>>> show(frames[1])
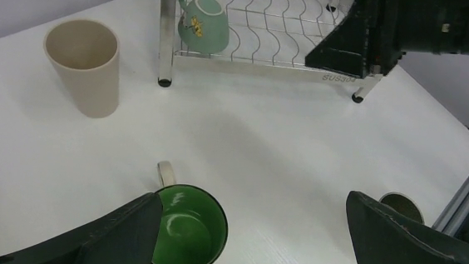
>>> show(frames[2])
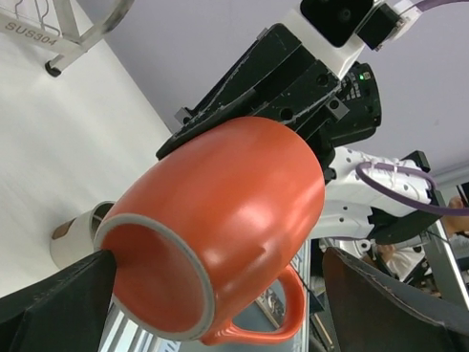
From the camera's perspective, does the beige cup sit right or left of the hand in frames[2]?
Left
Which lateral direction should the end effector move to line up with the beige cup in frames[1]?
Left
